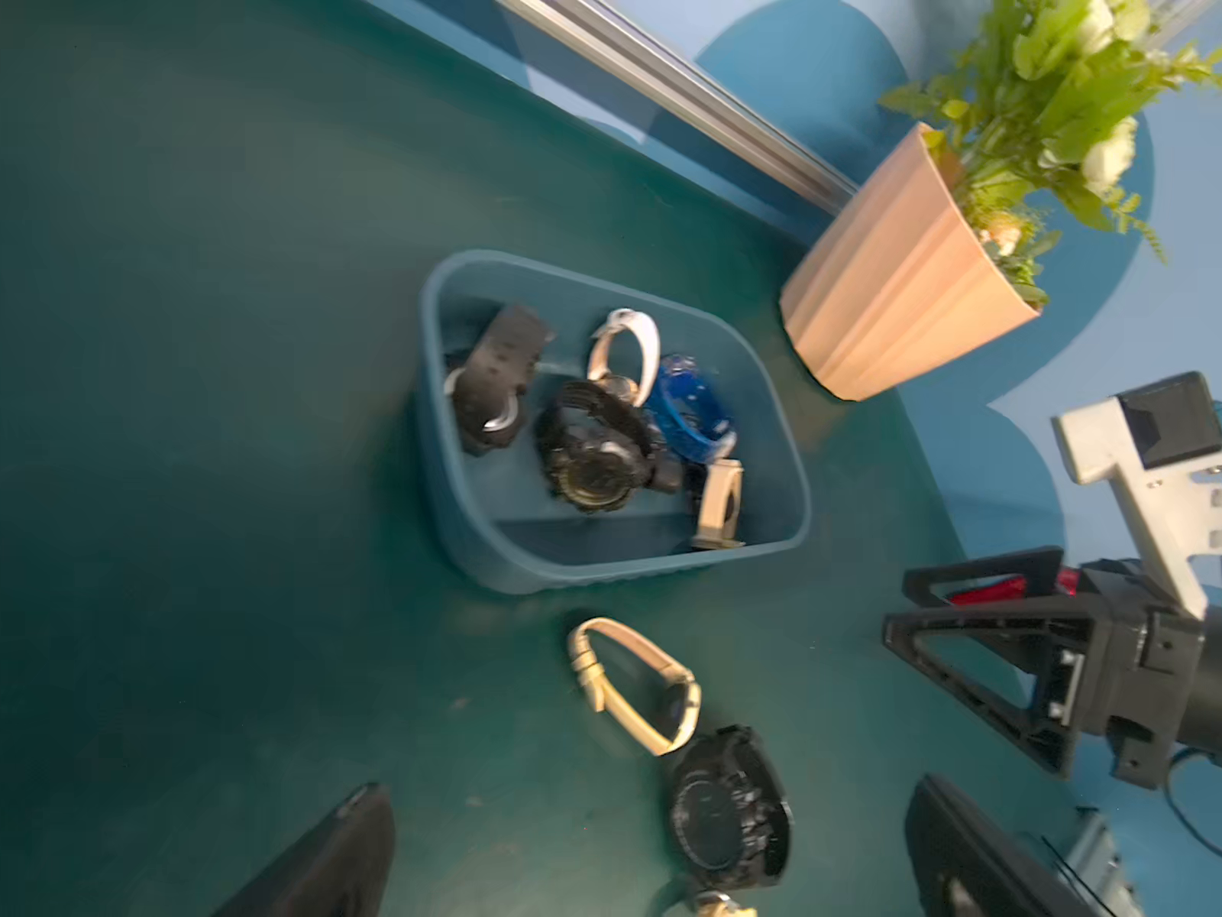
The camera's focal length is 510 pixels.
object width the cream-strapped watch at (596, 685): 4.2 centimetres
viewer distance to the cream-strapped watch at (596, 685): 25.7 centimetres
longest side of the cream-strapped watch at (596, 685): 7.7 centimetres
